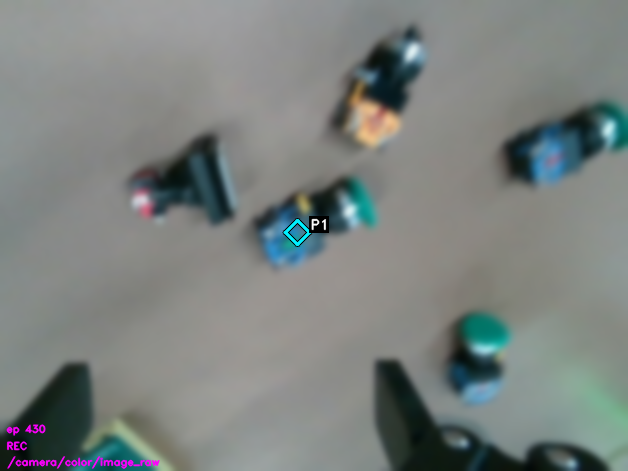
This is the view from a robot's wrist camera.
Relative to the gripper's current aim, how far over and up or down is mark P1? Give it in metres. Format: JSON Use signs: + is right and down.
{"right_m": 0.033, "down_m": -0.016}
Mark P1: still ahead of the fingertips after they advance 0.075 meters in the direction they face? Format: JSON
{"result": true}
